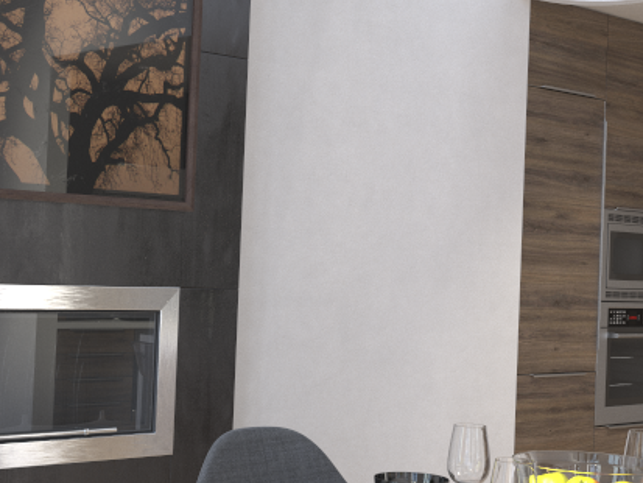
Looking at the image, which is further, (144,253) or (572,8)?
(572,8)

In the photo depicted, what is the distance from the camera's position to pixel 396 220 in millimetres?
5402

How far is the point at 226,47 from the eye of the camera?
434 cm

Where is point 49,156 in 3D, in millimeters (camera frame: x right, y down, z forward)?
(-767, -239, 3862)

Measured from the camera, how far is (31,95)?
382 cm

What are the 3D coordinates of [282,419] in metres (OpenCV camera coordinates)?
(-0.14, 0.64, 4.99)

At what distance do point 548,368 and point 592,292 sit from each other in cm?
46

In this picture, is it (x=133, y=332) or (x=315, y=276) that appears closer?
(x=133, y=332)

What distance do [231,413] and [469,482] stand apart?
181cm

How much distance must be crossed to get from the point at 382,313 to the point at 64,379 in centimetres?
171

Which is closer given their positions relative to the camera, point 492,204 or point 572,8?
point 492,204

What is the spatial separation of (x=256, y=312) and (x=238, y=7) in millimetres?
1119

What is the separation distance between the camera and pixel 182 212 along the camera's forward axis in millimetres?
4232

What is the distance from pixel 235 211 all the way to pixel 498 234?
5.90 feet

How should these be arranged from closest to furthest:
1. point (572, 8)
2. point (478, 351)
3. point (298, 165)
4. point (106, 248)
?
point (106, 248), point (298, 165), point (478, 351), point (572, 8)

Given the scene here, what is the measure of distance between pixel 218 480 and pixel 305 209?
1.97 m

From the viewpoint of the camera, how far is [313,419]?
5.10 m

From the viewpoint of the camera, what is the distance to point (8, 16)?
3.76 m

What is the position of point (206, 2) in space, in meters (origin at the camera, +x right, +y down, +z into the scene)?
(-0.36, -0.74, 4.28)

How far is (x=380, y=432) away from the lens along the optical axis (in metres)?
5.36

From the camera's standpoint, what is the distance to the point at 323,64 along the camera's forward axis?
5099mm

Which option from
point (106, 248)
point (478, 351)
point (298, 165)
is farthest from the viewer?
point (478, 351)

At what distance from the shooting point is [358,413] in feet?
17.3
